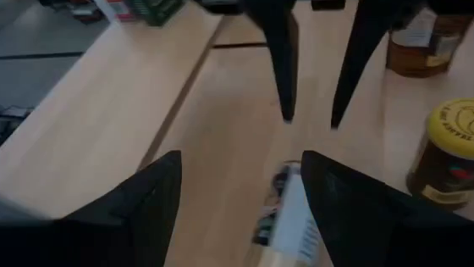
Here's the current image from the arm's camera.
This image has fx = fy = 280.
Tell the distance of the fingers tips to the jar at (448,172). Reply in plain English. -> approx 198 millimeters
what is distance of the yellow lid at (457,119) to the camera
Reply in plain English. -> Roughly 194 millimeters.
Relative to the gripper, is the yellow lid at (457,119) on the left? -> no
